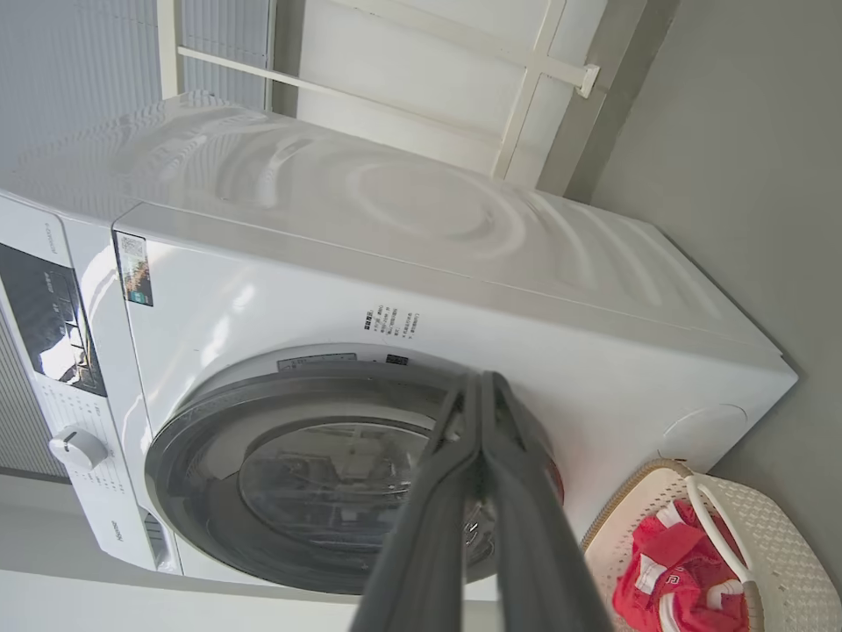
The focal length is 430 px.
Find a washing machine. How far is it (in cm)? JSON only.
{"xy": [261, 275], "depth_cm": 36.4}
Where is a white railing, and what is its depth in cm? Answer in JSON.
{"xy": [476, 40], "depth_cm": 104.4}
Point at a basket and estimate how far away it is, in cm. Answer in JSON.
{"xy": [792, 598], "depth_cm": 36.9}
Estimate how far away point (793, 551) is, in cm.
41.2
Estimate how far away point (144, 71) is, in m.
1.038
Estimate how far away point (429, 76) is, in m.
1.121
